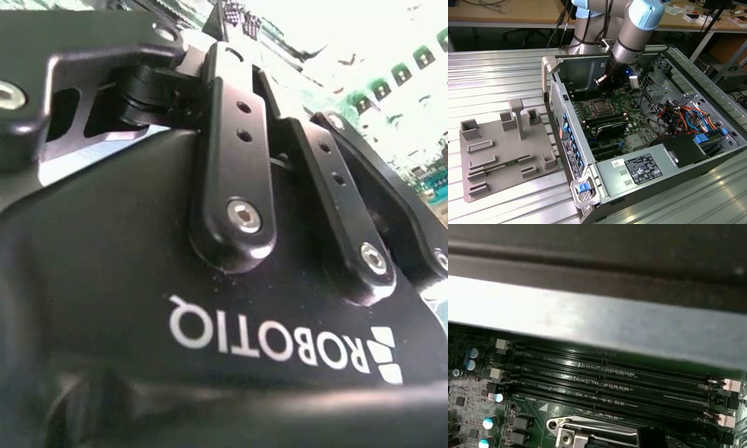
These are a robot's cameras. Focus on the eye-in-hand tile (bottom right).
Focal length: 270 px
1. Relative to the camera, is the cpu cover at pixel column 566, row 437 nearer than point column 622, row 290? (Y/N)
N
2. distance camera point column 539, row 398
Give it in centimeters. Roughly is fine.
19 centimeters
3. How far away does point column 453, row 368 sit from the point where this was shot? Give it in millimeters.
201 millimeters
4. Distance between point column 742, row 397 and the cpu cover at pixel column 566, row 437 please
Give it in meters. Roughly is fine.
0.12 meters
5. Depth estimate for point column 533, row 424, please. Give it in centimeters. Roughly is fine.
19 centimeters
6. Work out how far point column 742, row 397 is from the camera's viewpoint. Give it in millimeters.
166 millimeters
